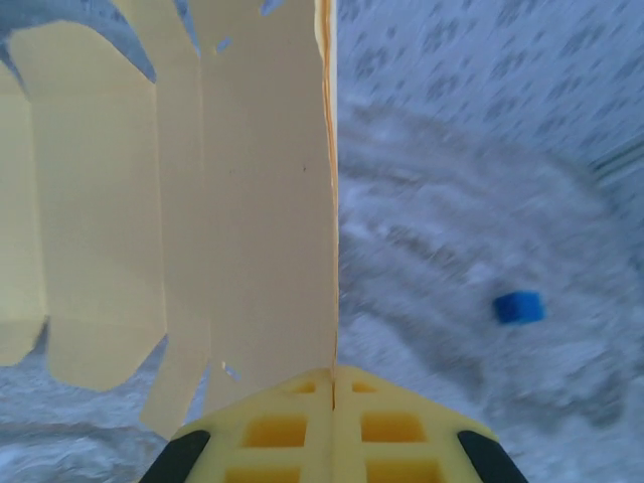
Question: Between the point at column 387, row 226 and the point at column 620, row 108, which is nearer the lens? Tell me briefly.
Answer: The point at column 387, row 226.

Question: What's the depth to the point at column 617, row 238? Tell me briefly.
Answer: Depth: 0.66 metres.

Question: Quick one: depth of the point at column 618, row 149? Answer in a sentence.
Answer: The point at column 618, row 149 sits about 0.72 metres away.

Question: The point at column 91, row 187 is it farther from camera than the point at column 534, row 255? Return a boolean.
Answer: False

Question: What's the camera depth reading for the point at column 550, row 112? Tell me briefly.
Answer: Looks like 0.61 metres.

